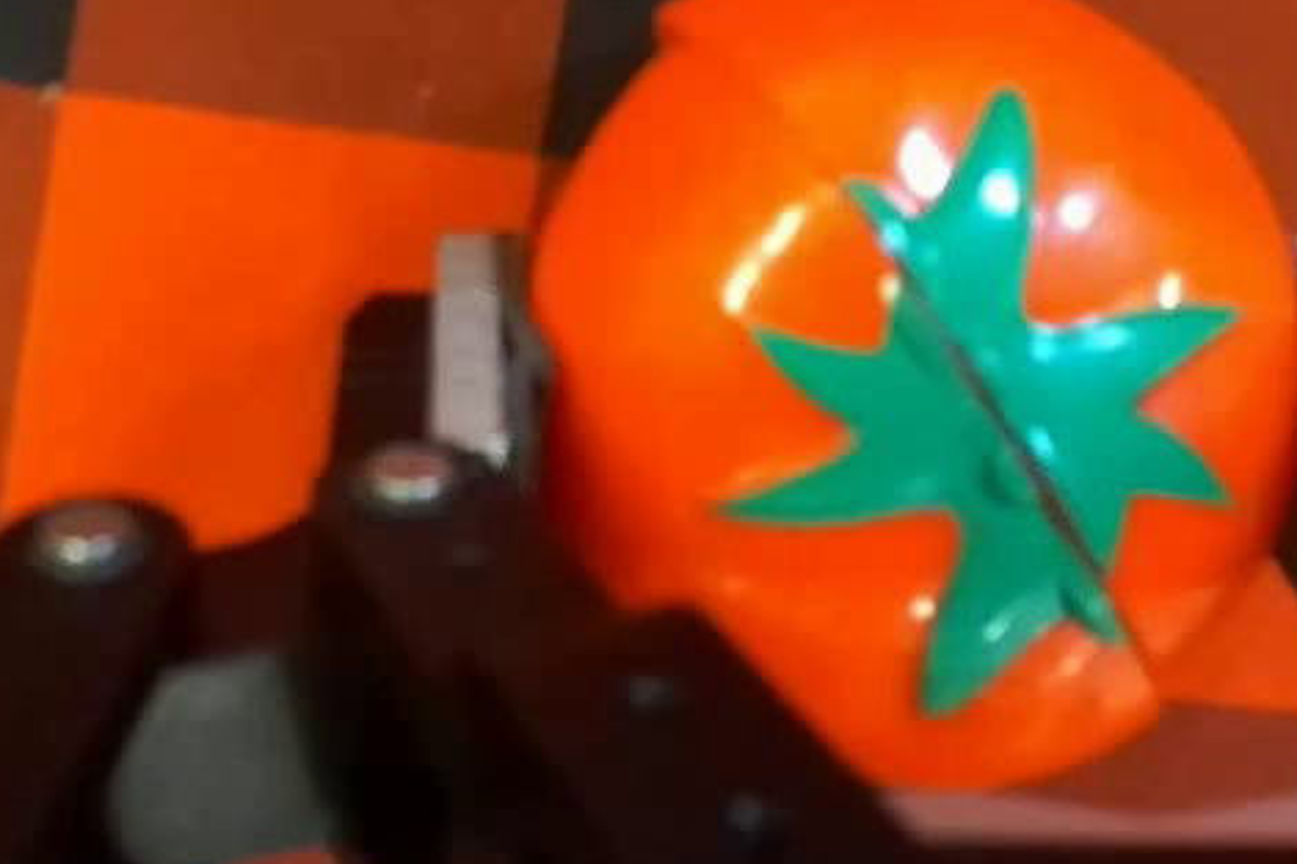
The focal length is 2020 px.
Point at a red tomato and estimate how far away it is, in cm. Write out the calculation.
Location: (666, 316)
Edges: (599, 127), (1247, 578)
Size in pixels = sqrt((1247 - 599)^2 + (578 - 127)^2) = 789 px
Actual size: about 5.9 cm
Depth = focal length * actual size / size in pixels = 2020 * 5.9 / 789 = 15.1 cm
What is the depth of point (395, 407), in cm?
14.2
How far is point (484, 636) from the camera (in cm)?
10.6
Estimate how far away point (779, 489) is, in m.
0.143
